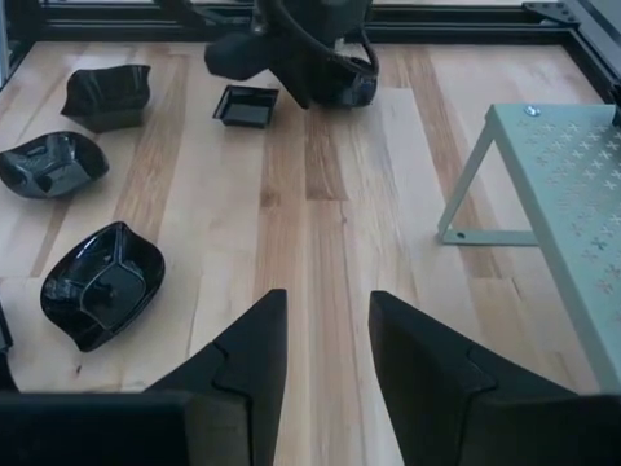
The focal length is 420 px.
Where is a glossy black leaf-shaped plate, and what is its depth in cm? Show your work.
Position in the image: (102, 282)
Edge pixels: (60, 327), (146, 241)
Span in pixels = sqrt((146 - 60)**2 + (327 - 241)**2) = 122 px
Real span ~ 8.8 cm
Depth = focal length * real span / span in pixels = 420 * 8.8 / 122 = 30.3 cm
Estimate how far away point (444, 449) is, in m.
0.07
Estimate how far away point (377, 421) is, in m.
0.28
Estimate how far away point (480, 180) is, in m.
0.41
